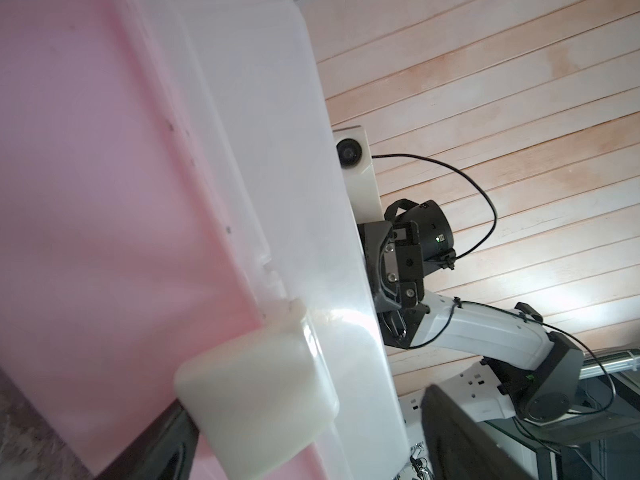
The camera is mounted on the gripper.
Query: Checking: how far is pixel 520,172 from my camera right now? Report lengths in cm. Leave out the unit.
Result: 67.7
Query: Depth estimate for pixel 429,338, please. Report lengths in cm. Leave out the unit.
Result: 33.2
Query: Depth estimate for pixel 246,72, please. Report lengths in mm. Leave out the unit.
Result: 80
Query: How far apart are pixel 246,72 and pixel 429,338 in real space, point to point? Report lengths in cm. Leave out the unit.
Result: 33.7
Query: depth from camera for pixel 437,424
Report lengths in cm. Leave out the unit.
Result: 8.2
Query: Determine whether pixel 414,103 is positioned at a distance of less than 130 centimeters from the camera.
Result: Yes
